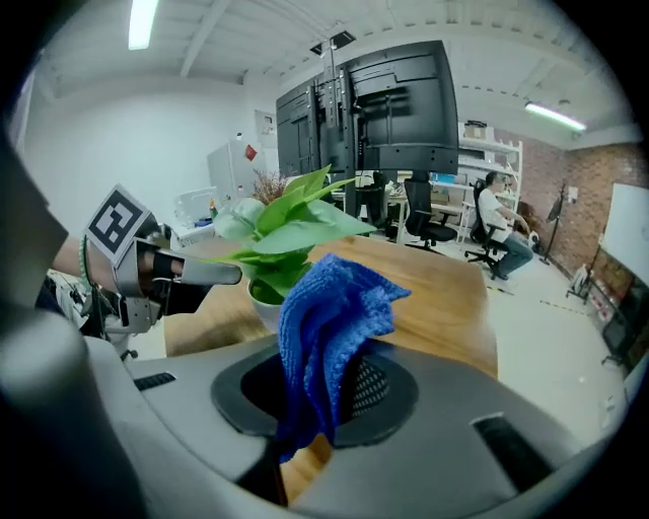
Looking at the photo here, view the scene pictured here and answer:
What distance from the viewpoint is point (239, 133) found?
51.77 inches

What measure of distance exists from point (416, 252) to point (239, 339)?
469 millimetres

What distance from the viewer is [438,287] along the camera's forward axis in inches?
10.45

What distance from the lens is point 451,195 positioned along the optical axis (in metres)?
2.35

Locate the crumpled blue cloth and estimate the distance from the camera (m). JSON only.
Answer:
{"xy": [329, 315], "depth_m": 0.081}

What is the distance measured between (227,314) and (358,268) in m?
0.26

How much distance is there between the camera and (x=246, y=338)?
0.635 ft

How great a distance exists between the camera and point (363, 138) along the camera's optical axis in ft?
2.05

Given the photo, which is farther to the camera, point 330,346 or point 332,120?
point 332,120

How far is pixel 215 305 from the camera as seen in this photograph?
0.828 ft

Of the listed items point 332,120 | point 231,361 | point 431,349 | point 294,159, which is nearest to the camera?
point 231,361

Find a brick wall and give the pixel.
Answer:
(586, 182)

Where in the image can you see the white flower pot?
(261,306)

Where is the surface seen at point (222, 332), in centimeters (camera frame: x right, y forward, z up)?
(-15.4, 19.8, -11.6)

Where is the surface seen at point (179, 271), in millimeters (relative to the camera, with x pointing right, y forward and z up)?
(-158, 133, -14)

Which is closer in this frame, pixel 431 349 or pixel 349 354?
pixel 349 354

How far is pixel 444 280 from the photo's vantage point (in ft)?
0.93

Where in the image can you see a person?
(497, 219)

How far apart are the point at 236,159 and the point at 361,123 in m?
1.35

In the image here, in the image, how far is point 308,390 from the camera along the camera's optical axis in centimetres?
7.3

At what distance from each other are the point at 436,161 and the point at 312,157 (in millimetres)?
588
